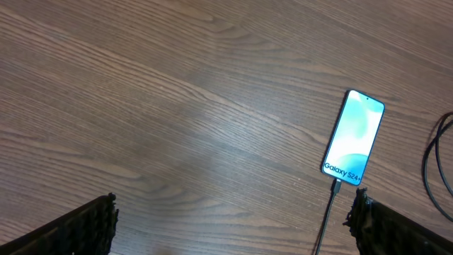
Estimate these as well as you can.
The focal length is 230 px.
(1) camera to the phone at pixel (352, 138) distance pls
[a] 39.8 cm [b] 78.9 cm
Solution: a
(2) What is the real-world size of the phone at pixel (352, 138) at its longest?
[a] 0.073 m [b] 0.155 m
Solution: b
